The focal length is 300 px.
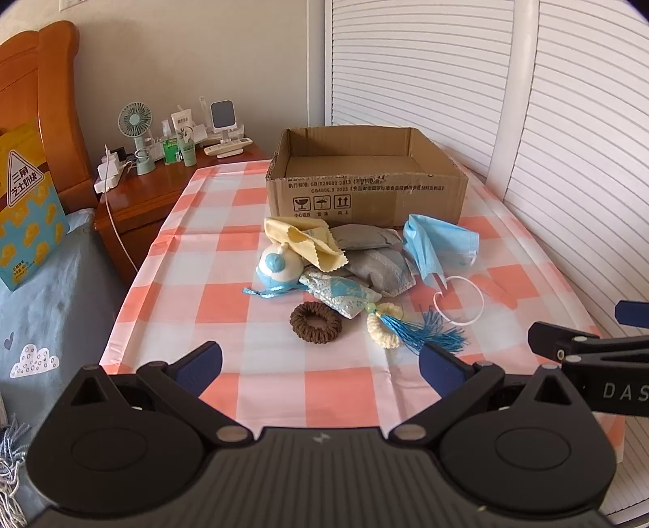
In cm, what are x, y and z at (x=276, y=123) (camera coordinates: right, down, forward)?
(-16.7, -56.7, 104.1)

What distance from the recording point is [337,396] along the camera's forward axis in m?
0.228

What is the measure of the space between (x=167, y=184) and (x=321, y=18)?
0.809m

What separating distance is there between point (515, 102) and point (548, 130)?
0.078 metres

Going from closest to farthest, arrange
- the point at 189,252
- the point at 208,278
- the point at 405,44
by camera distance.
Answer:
1. the point at 208,278
2. the point at 189,252
3. the point at 405,44

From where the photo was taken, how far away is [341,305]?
0.265m

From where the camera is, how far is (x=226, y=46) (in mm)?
764

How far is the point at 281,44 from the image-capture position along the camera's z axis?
840 mm

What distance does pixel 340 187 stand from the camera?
346 millimetres

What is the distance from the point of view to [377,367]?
0.246 m

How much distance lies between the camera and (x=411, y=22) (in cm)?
52.9

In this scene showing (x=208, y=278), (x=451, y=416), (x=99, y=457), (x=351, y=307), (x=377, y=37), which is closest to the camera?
(x=99, y=457)

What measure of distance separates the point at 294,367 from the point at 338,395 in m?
0.046

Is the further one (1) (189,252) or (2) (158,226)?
(2) (158,226)

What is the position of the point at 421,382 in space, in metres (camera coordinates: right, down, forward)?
(0.085, 0.092, 0.234)

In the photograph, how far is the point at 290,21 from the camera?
0.789 meters

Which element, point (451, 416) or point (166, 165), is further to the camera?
point (166, 165)

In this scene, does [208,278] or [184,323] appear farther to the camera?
[208,278]

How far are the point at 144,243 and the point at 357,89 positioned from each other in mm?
782

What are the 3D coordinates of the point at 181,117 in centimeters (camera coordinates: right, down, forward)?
(-35.6, -39.6, 64.2)

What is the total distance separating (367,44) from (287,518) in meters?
0.995

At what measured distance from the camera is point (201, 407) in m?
0.068

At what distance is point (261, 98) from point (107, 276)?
78.5cm
